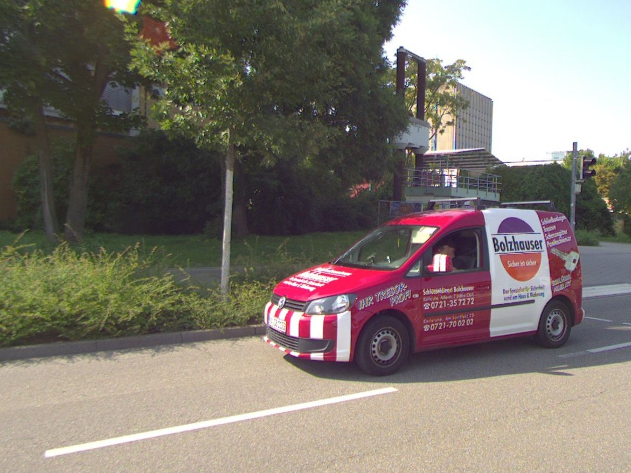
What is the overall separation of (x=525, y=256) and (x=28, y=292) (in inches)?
232

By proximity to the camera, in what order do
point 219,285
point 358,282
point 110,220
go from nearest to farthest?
point 358,282 → point 219,285 → point 110,220

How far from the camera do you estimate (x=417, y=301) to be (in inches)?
222

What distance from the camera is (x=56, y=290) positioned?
22.8ft

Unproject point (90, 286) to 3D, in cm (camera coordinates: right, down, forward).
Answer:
(-282, 61, 707)

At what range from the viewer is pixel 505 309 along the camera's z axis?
622 centimetres

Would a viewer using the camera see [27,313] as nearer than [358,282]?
No

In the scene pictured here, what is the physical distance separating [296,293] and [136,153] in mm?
22333

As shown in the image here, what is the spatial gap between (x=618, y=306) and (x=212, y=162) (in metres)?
18.7

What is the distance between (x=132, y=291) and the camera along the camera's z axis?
741 centimetres

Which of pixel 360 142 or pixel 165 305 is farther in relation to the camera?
pixel 360 142

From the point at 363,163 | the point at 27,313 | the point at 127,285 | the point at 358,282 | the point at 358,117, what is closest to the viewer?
the point at 358,282

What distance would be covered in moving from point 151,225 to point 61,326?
63.5ft

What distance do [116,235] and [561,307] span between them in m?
19.1

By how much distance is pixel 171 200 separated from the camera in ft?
85.7

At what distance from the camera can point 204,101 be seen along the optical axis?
302 inches

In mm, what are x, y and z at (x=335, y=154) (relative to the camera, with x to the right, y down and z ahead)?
(650, -2434, 16555)

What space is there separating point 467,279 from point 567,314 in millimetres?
1838

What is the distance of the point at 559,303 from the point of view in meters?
6.62

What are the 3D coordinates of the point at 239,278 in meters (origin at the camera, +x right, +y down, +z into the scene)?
(-1.15, 0.62, 8.40)

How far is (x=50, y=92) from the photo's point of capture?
12773 millimetres

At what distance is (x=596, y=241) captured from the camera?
3175cm

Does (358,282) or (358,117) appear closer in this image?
(358,282)
